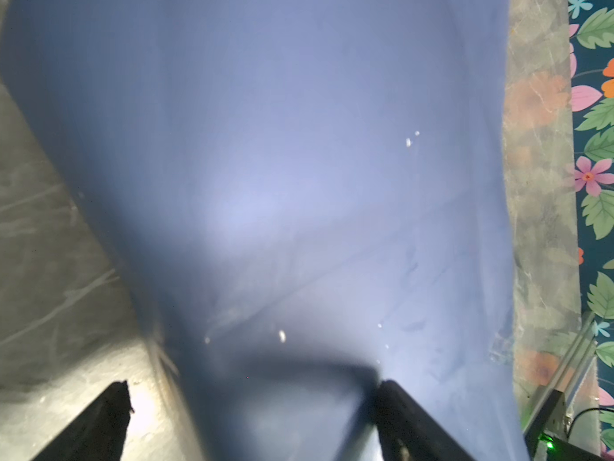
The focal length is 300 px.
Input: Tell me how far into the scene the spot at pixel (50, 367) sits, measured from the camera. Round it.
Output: I'd say 9 cm.
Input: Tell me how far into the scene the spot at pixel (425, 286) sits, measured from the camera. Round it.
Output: I'd say 11 cm.
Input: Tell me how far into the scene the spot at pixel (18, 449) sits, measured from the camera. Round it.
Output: I'd say 9 cm.
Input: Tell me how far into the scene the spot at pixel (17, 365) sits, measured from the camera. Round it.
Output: I'd say 9 cm.
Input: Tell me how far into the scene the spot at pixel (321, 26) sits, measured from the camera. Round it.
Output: I'd say 6 cm.
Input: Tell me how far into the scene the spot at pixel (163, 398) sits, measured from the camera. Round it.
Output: I'd say 12 cm.
